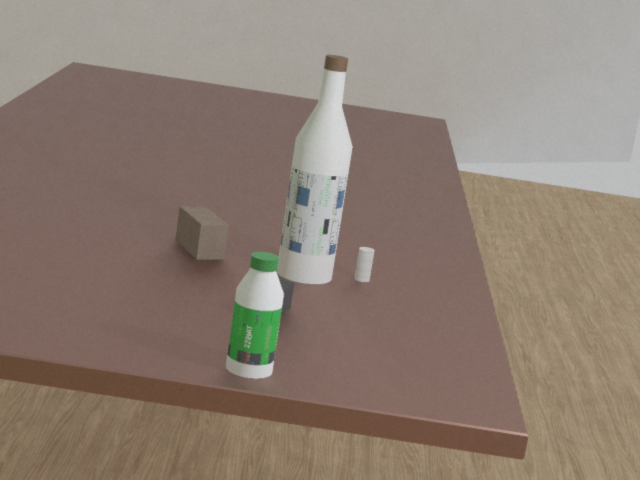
Q1. distance camera the bottle near [256, 319]
A1. ~145 centimeters

Q2. distance camera the point at [356, 96]
A2. ~595 centimeters

Q3. distance camera the box near [201, 233]
A3. ~185 centimeters

